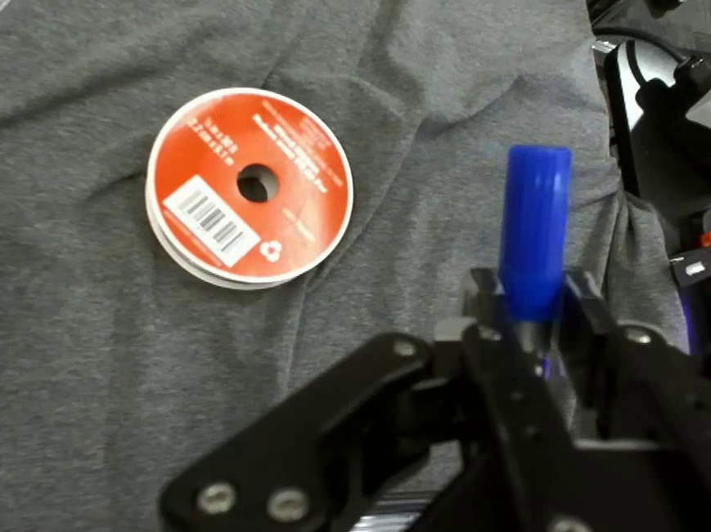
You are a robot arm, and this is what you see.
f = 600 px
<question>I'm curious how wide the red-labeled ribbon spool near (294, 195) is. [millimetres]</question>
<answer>100 mm</answer>
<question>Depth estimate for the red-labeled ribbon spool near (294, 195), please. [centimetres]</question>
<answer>30.6 cm</answer>
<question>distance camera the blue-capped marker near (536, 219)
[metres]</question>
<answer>0.162 m</answer>
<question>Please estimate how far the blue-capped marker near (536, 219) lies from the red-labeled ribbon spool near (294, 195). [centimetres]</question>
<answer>17.5 cm</answer>
